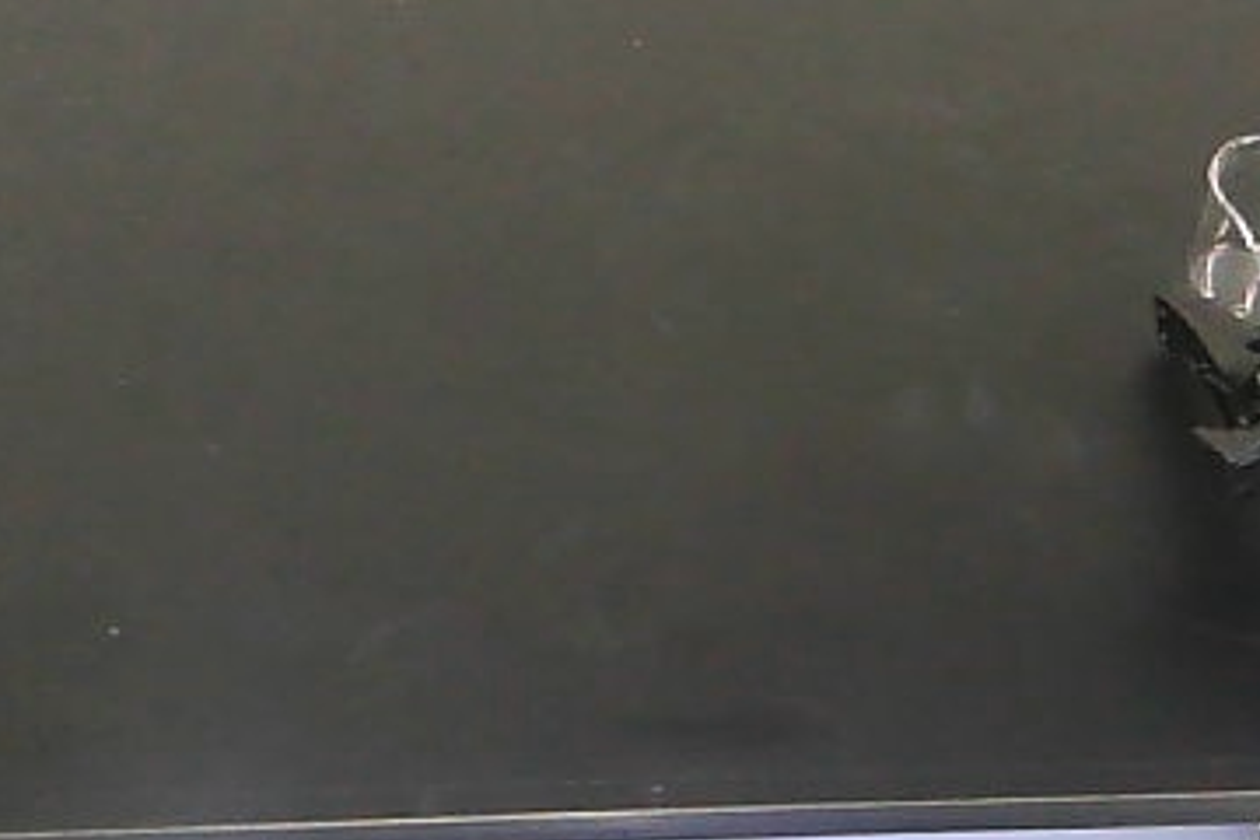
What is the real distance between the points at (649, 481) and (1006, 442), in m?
0.127
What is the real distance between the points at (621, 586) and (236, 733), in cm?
12.9
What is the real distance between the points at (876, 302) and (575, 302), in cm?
11.3
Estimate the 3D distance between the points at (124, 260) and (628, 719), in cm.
27.7
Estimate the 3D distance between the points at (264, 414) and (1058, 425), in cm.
28.2
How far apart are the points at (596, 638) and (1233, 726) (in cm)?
20.5
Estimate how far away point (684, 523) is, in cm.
58.9
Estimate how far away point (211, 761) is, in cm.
53.1
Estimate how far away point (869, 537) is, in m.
0.586
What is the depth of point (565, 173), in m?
0.691
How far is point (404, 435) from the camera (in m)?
0.609
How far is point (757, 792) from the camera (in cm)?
52.9
